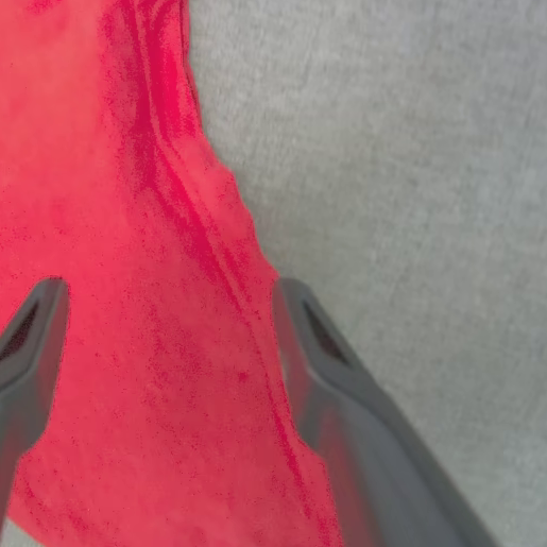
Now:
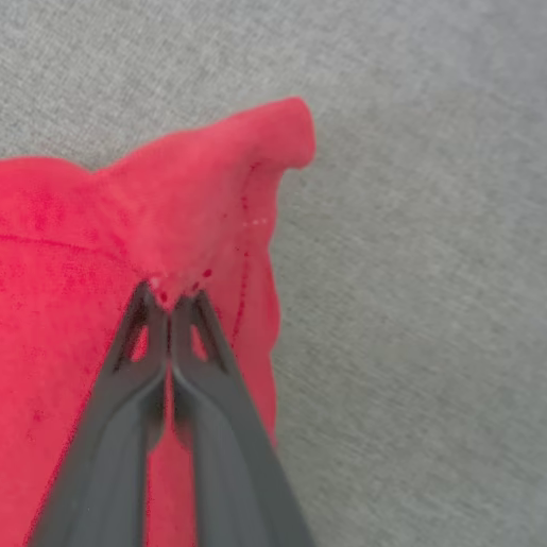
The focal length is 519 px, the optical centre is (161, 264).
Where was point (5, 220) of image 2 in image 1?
out of view
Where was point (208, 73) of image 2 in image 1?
out of view
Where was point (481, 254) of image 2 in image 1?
out of view
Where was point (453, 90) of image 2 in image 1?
out of view
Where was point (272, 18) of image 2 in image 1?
out of view
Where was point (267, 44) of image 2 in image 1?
out of view
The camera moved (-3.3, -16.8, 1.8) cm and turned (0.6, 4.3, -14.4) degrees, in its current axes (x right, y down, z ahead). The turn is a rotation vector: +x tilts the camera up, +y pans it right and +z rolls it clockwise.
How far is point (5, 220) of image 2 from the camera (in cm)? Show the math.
Match in image 1: out of view, so can't triangulate
Depth ≈ 15.8 cm
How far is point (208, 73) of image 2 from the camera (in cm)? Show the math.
Match in image 1: out of view, so can't triangulate
Depth ≈ 16.8 cm
